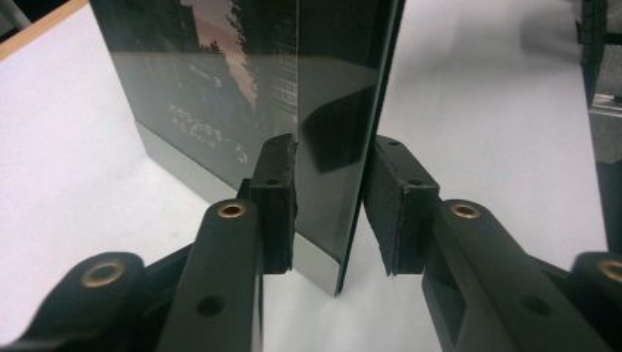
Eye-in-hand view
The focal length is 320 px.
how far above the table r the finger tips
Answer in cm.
I'd estimate 7.1 centimetres.
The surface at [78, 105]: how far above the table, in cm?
Its height is 0.0 centimetres.
